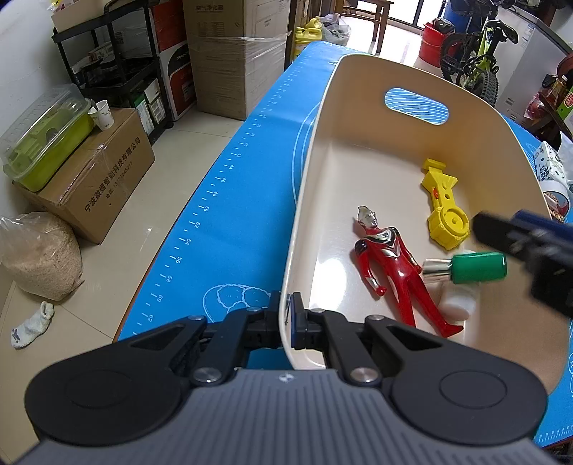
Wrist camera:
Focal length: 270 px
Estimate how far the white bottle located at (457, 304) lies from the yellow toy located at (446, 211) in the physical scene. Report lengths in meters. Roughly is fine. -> The yellow toy located at (446, 211) and the white bottle located at (457, 304) are 0.11 m apart.
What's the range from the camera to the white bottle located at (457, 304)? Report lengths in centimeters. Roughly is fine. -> The estimated depth of the white bottle located at (457, 304) from the camera is 19 cm.
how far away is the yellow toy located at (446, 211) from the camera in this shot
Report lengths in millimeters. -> Relative to the camera, the yellow toy located at (446, 211) sits at a depth of 252 mm.
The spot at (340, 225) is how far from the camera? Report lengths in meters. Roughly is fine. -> In camera coordinates, the spot at (340, 225) has a depth of 0.26 m.
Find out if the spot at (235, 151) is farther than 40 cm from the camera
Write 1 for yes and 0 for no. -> 0
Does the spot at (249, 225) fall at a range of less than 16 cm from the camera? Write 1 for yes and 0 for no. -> 0
